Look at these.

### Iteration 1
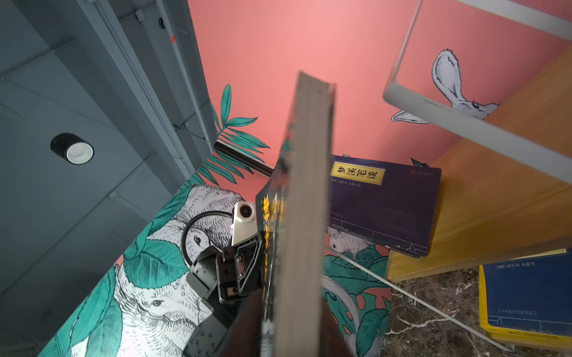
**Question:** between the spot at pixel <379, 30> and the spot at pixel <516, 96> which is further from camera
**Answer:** spot at pixel <379, 30>

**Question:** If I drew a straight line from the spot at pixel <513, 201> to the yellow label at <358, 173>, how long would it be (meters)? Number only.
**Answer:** 0.193


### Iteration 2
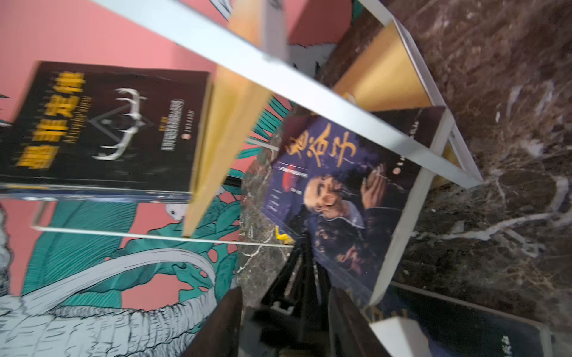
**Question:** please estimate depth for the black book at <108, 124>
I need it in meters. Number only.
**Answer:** 0.230

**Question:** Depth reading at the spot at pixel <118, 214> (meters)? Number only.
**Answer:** 0.635

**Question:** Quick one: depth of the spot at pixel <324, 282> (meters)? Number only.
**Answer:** 0.193

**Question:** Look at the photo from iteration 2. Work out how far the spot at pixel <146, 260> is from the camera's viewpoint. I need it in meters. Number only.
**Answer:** 0.624


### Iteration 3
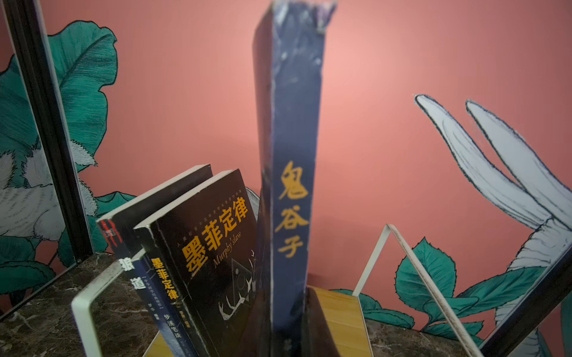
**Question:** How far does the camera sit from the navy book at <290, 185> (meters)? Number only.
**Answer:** 0.054

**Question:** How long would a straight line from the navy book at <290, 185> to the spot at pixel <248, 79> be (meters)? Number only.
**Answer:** 0.421

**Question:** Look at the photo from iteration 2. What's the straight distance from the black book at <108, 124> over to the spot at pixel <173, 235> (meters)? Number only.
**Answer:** 0.543

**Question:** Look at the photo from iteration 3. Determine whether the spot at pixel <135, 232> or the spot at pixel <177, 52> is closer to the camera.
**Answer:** spot at pixel <135, 232>

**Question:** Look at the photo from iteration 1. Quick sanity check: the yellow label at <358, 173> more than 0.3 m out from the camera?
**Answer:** Yep.

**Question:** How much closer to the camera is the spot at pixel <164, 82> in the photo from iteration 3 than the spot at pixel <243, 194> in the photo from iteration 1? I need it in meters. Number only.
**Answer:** 0.457

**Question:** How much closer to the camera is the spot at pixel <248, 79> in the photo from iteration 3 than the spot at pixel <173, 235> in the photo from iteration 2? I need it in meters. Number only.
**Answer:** 0.273

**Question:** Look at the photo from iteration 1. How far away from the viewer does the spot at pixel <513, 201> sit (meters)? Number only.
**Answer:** 0.182

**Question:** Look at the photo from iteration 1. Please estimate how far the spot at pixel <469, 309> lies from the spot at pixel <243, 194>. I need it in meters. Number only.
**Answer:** 0.760

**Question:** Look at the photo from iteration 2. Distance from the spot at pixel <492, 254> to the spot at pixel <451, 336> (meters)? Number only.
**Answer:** 0.069

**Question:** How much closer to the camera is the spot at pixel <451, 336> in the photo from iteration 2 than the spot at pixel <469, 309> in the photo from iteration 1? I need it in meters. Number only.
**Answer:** 0.249

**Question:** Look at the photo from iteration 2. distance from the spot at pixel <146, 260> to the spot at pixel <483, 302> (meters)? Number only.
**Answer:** 0.760

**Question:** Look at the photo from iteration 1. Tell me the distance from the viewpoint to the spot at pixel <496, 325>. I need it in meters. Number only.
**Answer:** 0.296

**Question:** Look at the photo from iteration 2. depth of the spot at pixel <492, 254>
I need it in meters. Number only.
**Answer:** 0.159

